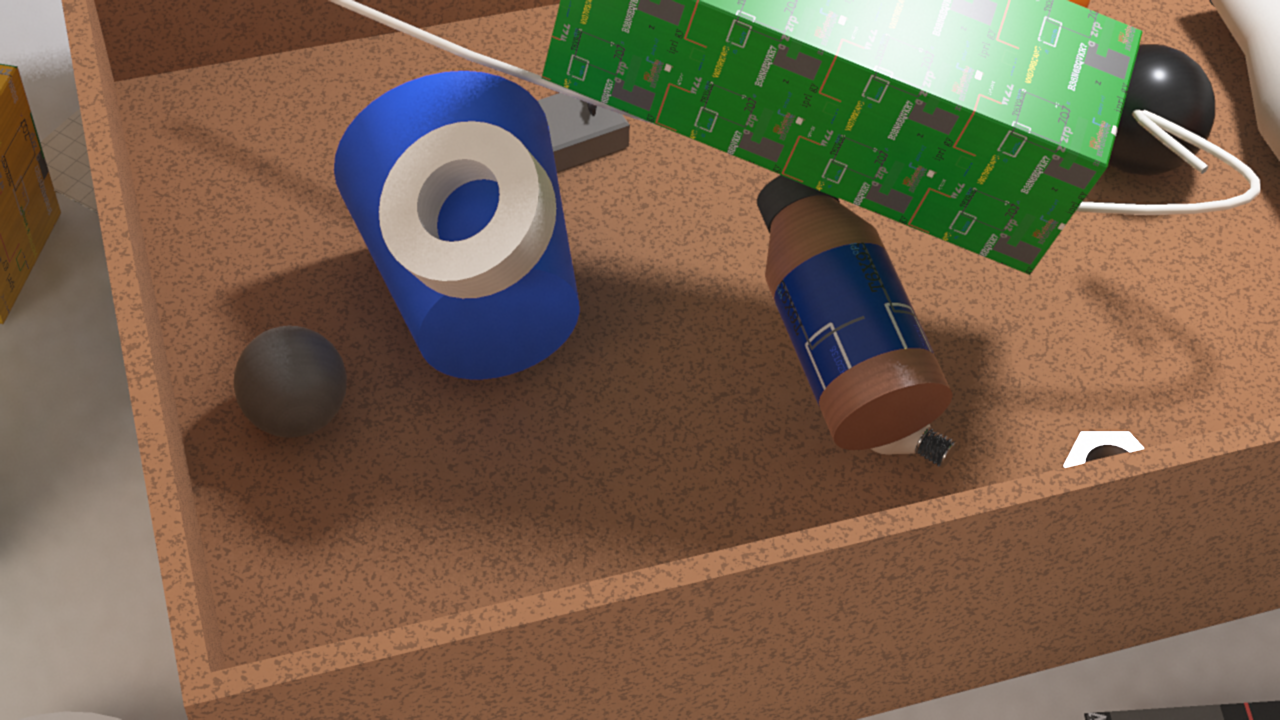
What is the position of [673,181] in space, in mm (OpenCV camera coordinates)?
(15, -78, 840)

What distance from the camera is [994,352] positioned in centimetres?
78.5

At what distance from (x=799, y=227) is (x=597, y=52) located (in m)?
0.10

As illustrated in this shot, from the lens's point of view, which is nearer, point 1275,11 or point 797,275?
point 797,275

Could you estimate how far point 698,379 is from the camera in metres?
0.77

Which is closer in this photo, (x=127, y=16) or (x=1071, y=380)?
(x=1071, y=380)

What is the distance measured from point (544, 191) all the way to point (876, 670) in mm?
205

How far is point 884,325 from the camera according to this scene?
699mm

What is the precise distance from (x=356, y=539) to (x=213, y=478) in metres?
0.06

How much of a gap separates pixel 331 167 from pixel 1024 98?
319 mm

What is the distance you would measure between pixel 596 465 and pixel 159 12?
0.960 feet

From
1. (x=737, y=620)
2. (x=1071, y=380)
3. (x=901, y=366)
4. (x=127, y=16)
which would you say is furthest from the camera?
(x=127, y=16)

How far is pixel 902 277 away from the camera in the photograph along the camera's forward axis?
80.9 cm

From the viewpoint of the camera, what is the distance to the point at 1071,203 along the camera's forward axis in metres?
0.68

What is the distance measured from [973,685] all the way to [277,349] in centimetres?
28.4

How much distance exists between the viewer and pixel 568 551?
0.72 meters

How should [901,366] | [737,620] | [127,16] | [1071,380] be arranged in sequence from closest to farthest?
[737,620] → [901,366] → [1071,380] → [127,16]

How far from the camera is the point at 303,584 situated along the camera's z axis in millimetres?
706

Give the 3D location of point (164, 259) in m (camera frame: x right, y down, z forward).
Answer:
(-0.198, -0.042, 0.803)

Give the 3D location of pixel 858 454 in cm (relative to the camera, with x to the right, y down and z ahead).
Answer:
(8.5, 3.7, 75.1)

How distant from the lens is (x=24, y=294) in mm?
793

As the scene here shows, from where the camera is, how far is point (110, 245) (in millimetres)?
651

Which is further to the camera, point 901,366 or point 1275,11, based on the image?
point 1275,11
